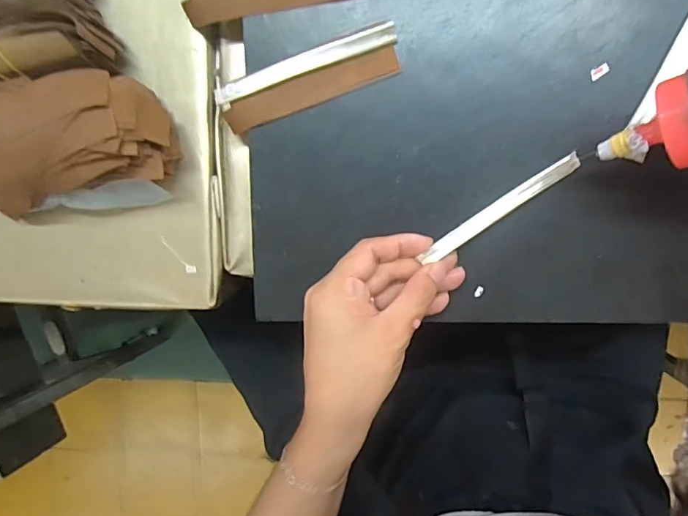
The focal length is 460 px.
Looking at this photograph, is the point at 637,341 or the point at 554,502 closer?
the point at 554,502

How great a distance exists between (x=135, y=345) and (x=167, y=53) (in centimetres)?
84.4

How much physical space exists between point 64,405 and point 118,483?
0.279m

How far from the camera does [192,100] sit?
339 mm

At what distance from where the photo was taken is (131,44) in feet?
1.101

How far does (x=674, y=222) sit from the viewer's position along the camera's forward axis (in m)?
0.280

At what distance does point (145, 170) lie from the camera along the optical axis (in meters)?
0.313

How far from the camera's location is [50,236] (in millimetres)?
359

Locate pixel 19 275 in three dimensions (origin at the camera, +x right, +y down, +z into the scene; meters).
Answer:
(-0.240, 0.014, 0.370)

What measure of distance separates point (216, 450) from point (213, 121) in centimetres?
107.8

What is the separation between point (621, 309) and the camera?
0.950 ft

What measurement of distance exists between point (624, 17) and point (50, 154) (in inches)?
13.91

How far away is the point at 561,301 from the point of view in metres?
0.296

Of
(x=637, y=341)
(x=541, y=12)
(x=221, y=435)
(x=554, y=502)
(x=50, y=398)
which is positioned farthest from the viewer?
(x=221, y=435)

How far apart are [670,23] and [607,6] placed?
1.55 inches

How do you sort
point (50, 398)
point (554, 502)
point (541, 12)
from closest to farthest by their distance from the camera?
1. point (541, 12)
2. point (554, 502)
3. point (50, 398)

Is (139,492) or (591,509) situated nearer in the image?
(591,509)

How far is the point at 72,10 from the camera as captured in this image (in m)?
0.294

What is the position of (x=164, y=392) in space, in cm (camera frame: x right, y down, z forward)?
(-44.7, 34.3, 119.4)

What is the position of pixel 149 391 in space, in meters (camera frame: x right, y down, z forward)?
(-0.484, 0.340, 1.200)

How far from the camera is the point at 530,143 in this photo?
0.933 ft

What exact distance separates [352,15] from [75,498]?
1.462 metres

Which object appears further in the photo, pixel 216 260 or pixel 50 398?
pixel 50 398
